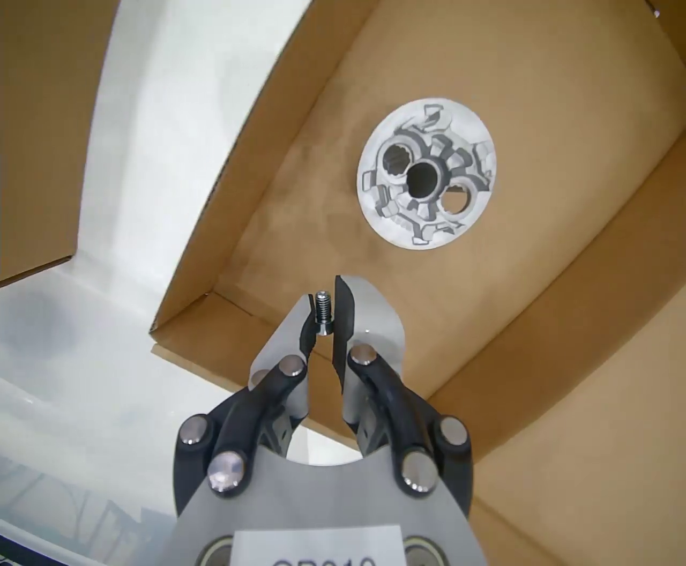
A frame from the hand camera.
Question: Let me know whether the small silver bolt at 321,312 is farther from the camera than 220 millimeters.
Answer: nope

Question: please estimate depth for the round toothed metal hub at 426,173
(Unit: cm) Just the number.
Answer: 10.6

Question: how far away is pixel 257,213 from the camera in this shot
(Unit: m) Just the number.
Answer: 0.167

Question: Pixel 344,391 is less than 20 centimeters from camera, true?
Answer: yep

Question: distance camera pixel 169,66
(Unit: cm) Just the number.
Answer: 13.8

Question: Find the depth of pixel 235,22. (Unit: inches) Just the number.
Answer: 5.2

